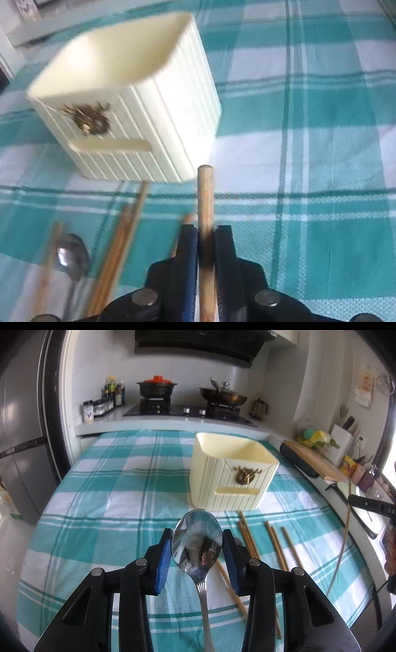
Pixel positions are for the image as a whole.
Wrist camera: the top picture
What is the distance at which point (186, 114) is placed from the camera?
27.9 centimetres

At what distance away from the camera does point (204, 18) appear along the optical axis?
561 millimetres

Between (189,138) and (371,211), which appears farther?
(189,138)

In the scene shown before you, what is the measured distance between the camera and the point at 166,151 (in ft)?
0.95

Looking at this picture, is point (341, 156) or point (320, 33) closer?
point (341, 156)

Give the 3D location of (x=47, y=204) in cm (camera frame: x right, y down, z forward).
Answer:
(-17.9, 5.3, 35.5)

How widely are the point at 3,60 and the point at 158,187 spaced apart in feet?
2.56

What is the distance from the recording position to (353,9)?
1.503 ft

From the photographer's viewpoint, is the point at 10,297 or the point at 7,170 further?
the point at 7,170

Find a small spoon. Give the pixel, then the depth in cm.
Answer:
(72, 258), 27.6 cm

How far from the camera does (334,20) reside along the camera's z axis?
0.45 metres

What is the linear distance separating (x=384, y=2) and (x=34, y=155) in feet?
2.07

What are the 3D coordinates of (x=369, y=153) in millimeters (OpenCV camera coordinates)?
(163, -6, 278)

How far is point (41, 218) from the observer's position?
0.34 meters

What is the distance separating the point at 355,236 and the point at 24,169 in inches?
16.23

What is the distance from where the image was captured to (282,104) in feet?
1.16

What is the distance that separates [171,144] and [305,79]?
19.7 cm

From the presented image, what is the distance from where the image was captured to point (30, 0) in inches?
30.63
